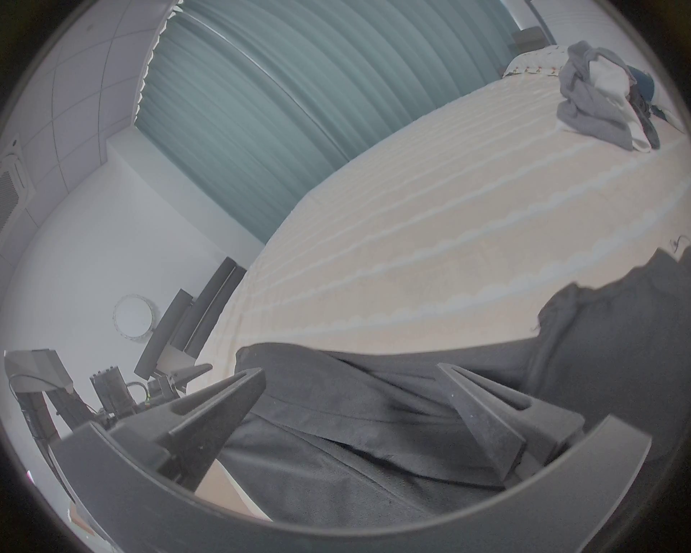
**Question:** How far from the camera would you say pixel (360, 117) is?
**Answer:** 1107 millimetres

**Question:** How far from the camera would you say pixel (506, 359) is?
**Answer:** 92 millimetres

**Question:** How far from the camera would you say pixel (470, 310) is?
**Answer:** 135 millimetres

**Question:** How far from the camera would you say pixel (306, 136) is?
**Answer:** 1278 millimetres

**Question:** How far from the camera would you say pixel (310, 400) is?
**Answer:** 171 millimetres

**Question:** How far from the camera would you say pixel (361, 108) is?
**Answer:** 1053 millimetres

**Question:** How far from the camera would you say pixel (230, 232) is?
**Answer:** 2091 millimetres

